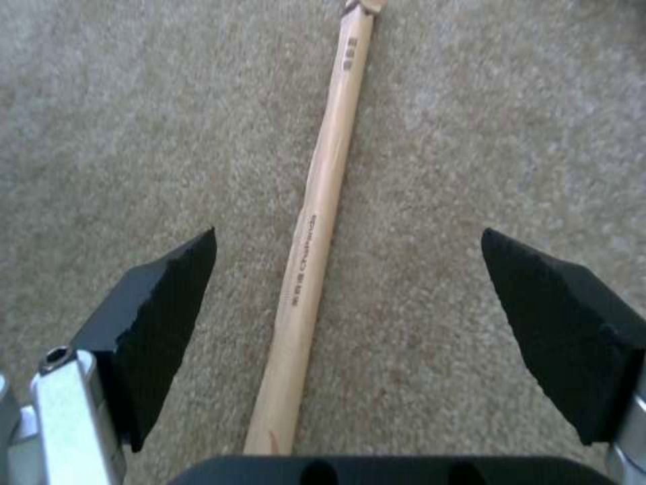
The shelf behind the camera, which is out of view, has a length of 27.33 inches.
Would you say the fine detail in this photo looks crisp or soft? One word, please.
Soft
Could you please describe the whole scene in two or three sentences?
A long, thin, light tan stick-like object with dark printed writing lies on a beige-grey, carpet-like surface. Two black gripper fingers with silvery parts reach in from the lower left and right, on either side of it.
Which object has the greater depth, the wooden stick at pixel (315, 222) or pixel (154, 85)? Answer in a sentence.
In terms of distance to the camera, between the wooden stick at pixel (315, 222) and pixel (154, 85) the larger belongs to pixel (154, 85).
In terms of distance to the camera, which is greater: pixel (462, 279) or pixel (582, 80)? Answer in a sentence.
Depth comparison of pixel (462, 279) and pixel (582, 80): the farther is pixel (582, 80).
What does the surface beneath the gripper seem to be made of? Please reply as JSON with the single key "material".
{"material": "carpet"}
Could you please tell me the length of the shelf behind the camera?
The shelf behind the camera is 27.33 inches long.
Can you estimate how far pixel (431, 260) is from the wooden stick at pixel (315, 222) in centimetres? Answer in a sentence.
Pixel (431, 260) lies at a distance from the wooden stick at pixel (315, 222) of about 5.9 cm.
